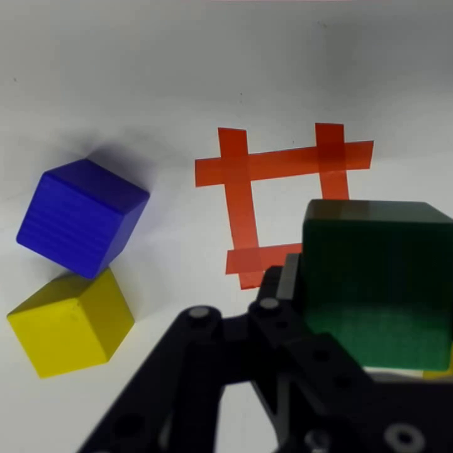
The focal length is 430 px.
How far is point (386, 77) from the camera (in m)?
0.270
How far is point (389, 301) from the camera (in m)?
0.144
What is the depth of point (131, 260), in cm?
31.1
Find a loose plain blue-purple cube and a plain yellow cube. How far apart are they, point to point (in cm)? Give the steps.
Loose plain blue-purple cube: pixel (68, 223), depth ≈ 25.0 cm
Plain yellow cube: pixel (68, 328), depth ≈ 27.1 cm
Offset in the image plane ≈ 6.7 cm
Depth offset = 27.1 − 25.0 = 2.1 cm
Distance = √(offset in the image plane² + depth offset²) = √(6.7² + 2.1²) = 7.0 cm
